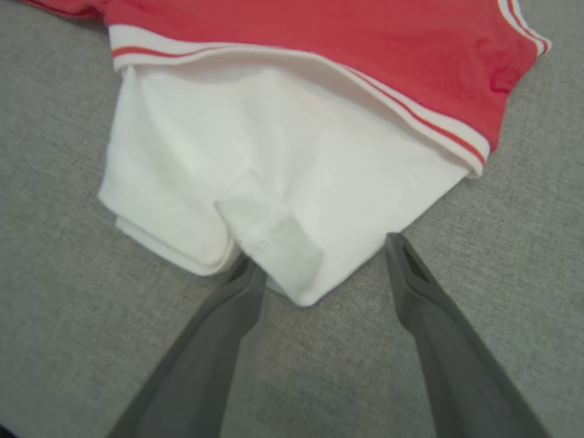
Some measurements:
<question>Could you figure out which of the spot at pixel column 533, row 38 and the spot at pixel column 430, row 229 is farther away?</question>
<answer>spot at pixel column 533, row 38</answer>
<question>Could you figure out which of the spot at pixel column 11, row 85 and the spot at pixel column 431, row 284 is farther away?</question>
<answer>spot at pixel column 11, row 85</answer>
<question>Could you figure out which of the spot at pixel column 448, row 398 and the spot at pixel column 561, row 73 is farther away?</question>
<answer>spot at pixel column 561, row 73</answer>
